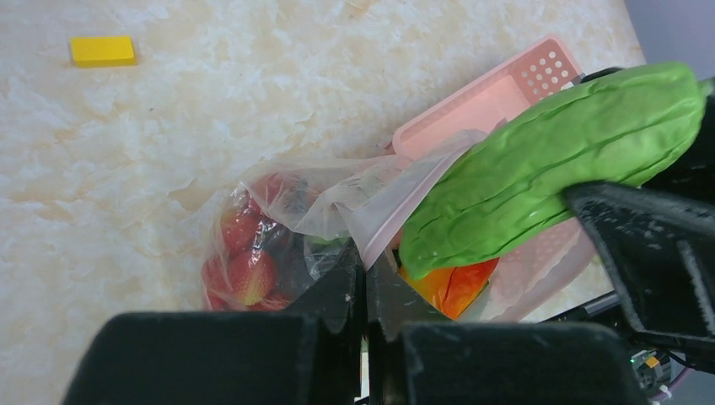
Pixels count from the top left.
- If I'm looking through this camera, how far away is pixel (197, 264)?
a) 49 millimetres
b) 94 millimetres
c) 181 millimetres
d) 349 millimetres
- d
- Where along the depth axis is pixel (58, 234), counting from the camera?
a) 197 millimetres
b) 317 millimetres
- b
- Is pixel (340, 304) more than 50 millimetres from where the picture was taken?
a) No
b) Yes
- b
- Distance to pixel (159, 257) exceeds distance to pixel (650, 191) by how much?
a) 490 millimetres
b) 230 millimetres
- b
